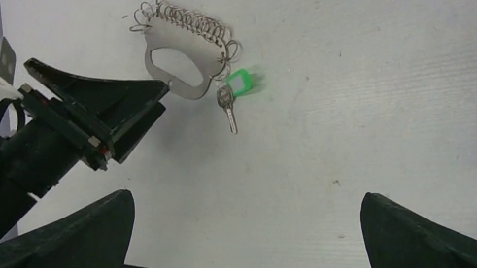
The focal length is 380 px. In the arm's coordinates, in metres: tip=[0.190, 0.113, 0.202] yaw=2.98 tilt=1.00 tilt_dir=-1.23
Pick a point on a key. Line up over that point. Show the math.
Key: at (224, 97)
Where the gripper would land: (400, 164)
Error right in the image: about -0.188 m
Error up in the image: about 0.066 m
Image right, in the arm's axes = (cos(yaw), sin(yaw)) = (cos(2.98), sin(2.98)) = (-0.987, 0.161)
Image up, in the arm's axes = (-sin(yaw), cos(yaw)) = (-0.161, -0.987)
Move = error right * image right + error up * image up = -0.188 * (-0.987, 0.161) + 0.066 * (-0.161, -0.987) = (0.175, -0.095) m
New position = tip + move = (0.190, 0.113) + (0.175, -0.095) = (0.365, 0.018) m
Length of the move = sqrt(0.175^2 + (-0.095)^2) = 0.199 m
Already lined up (within 0.02 m)? 0.199 >= 0.02, so no
